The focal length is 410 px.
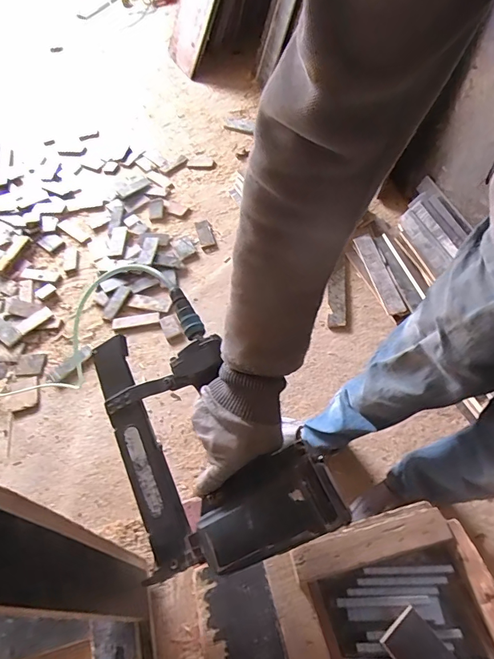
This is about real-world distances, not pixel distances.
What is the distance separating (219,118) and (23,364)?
5.962 feet

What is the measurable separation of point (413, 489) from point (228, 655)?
738mm

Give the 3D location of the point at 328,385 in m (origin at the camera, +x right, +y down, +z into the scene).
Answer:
(0.267, 0.183, 1.337)

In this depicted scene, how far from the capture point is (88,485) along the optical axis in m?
1.19

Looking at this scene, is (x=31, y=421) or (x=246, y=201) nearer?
(x=246, y=201)

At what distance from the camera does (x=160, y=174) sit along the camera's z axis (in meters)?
2.13

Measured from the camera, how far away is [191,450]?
124.1 cm

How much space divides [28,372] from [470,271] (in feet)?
4.65

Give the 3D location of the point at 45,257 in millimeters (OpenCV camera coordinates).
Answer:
(-874, -310, 1763)

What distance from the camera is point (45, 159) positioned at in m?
2.22

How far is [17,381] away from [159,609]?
3.865 feet

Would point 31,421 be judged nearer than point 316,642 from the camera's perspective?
No

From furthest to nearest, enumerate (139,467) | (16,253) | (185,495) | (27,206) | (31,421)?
(27,206), (16,253), (31,421), (185,495), (139,467)

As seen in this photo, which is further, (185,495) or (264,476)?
(185,495)

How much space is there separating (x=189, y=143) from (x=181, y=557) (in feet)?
7.66

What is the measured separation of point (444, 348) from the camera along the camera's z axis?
0.59 metres

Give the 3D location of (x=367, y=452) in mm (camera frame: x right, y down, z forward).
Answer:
(354, 362, 1198)

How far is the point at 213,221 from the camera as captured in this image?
1.90 meters

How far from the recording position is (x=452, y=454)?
0.78 metres

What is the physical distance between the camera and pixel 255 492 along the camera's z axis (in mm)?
421

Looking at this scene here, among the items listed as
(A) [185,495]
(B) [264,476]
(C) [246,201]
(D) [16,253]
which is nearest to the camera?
(C) [246,201]

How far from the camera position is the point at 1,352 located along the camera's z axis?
1.47 metres

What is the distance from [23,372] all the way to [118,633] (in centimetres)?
121.2
